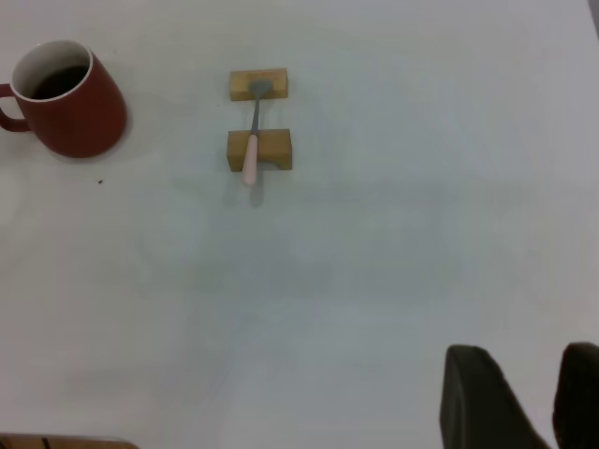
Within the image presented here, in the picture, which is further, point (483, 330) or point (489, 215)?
point (489, 215)

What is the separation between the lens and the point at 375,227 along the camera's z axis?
0.546m

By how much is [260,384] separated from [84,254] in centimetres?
21.4

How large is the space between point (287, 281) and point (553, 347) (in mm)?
233

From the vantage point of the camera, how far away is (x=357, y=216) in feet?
1.814

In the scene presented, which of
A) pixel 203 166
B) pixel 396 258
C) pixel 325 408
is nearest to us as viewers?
pixel 325 408

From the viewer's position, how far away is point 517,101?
0.613 metres

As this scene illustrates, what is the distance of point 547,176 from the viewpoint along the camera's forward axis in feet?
1.853

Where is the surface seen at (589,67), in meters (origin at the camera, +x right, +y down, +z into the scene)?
(0.324, -0.178, 0.630)

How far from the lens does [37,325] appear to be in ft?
1.691

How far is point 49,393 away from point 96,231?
6.16 inches

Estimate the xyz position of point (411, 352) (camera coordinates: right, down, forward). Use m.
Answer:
(0.099, 0.105, 0.486)

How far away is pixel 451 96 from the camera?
620mm

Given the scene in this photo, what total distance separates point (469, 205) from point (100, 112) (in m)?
0.373

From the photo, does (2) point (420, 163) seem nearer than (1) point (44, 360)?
No

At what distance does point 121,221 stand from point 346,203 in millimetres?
223

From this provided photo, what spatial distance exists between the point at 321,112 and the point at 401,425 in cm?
33.1

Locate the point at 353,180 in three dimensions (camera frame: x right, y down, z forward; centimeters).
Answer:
(6.0, -5.0, 57.4)

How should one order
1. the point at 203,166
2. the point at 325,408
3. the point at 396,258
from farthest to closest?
the point at 203,166 > the point at 396,258 > the point at 325,408

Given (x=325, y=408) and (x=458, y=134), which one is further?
(x=458, y=134)

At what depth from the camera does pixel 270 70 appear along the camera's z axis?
0.637 m

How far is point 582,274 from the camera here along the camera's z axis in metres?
0.513

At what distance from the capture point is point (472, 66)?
640 millimetres
